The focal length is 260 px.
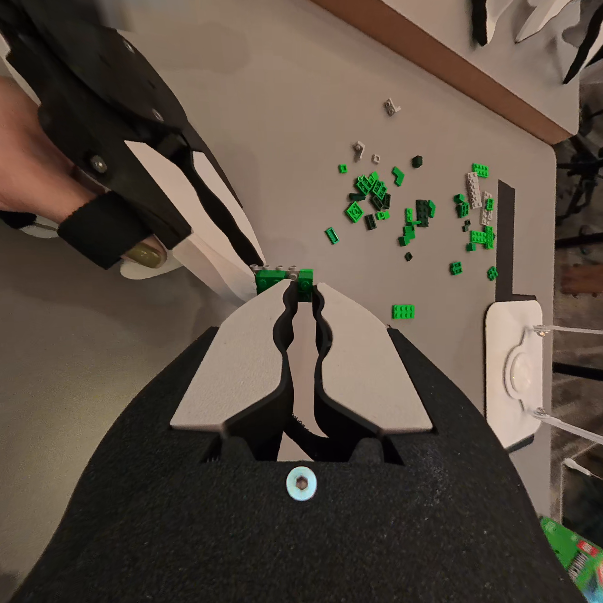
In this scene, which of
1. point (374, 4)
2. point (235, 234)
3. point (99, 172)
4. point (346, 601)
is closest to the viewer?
point (346, 601)

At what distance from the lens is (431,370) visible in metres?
0.078

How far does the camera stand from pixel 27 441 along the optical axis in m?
0.164

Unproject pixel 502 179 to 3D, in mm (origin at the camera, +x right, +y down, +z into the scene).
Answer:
(310, -189, 398)

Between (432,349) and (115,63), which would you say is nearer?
(115,63)

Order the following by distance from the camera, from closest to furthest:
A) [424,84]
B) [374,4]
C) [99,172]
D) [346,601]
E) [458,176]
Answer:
[346,601] → [99,172] → [374,4] → [424,84] → [458,176]

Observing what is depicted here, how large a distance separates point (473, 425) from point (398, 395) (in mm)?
18

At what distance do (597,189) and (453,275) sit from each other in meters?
3.165

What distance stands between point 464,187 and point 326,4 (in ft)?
0.853

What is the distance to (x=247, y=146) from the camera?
22.5 centimetres

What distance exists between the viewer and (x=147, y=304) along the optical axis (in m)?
0.193

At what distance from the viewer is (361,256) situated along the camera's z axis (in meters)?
0.280

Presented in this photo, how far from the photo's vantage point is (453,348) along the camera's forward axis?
1.144 ft

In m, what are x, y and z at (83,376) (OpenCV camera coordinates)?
(-0.147, 0.050, 0.176)

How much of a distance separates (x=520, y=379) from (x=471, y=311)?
15.5 centimetres

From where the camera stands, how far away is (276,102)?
0.777 feet

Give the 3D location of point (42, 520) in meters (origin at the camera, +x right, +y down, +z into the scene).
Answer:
(-0.165, 0.140, 0.167)

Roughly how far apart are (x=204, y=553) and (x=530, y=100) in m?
0.584

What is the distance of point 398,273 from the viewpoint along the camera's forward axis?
0.304 meters

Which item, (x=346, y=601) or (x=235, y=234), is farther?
(x=235, y=234)

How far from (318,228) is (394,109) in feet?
0.552

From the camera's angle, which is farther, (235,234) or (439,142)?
(439,142)

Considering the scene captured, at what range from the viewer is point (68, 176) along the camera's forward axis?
113mm
